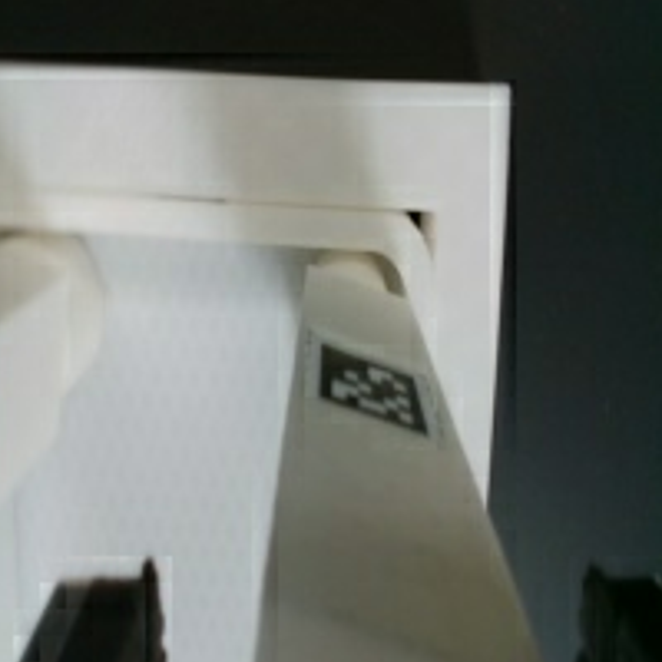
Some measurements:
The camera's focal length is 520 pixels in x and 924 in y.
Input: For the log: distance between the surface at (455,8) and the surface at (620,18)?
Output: about 5.4 centimeters
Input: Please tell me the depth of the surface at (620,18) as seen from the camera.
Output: about 17.1 centimeters
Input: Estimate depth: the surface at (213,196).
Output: about 15.6 centimeters
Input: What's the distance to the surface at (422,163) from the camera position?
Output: about 15.2 centimeters
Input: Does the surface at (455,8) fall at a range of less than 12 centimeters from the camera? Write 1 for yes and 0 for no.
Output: 0
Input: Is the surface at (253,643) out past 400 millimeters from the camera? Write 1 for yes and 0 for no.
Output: 0
